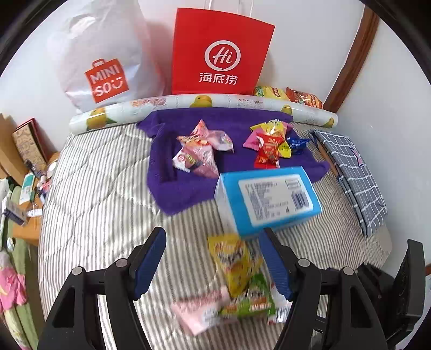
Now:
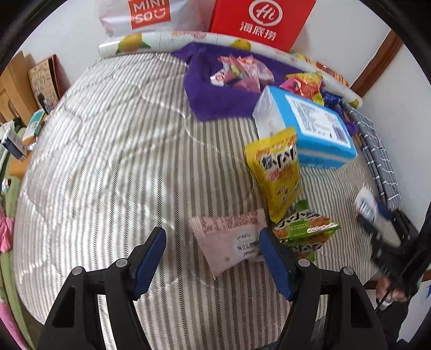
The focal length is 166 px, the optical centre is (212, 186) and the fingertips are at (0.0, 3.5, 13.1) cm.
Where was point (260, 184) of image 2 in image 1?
[221, 270]
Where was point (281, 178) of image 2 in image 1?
[233, 271]
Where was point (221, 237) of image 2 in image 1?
[192, 315]
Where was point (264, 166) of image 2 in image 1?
[220, 260]
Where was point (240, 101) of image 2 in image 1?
[200, 190]
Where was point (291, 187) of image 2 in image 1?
[243, 273]
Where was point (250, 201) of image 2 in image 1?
[215, 282]
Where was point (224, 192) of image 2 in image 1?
[193, 278]
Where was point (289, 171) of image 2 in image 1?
[239, 265]
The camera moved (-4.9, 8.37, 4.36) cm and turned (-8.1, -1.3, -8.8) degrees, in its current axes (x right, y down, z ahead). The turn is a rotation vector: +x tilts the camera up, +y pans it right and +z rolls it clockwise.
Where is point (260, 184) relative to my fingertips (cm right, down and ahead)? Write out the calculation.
Match in image 1: (221, 270)
Lens distortion: too large to triangulate
Estimated depth ≈ 17.0 cm
Right of the camera ≈ 5.1 cm
Down from the camera ≈ -0.2 cm
Offset = (right, down, depth) - fingertips = (5.1, -0.2, 17.0) - (0.0, 3.5, 13.1) = (5.1, -3.7, 3.9) cm
Between the fingers? no
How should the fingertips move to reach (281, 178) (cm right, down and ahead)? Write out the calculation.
Match in image 1: (233, 271)
Lens distortion: too large to triangulate
Estimated depth ≈ 14.3 cm
Right of the camera ≈ 6.3 cm
Down from the camera ≈ -0.8 cm
Offset = (right, down, depth) - fingertips = (6.3, -0.8, 14.3) - (0.0, 3.5, 13.1) = (6.3, -4.3, 1.2) cm
Between the fingers? no
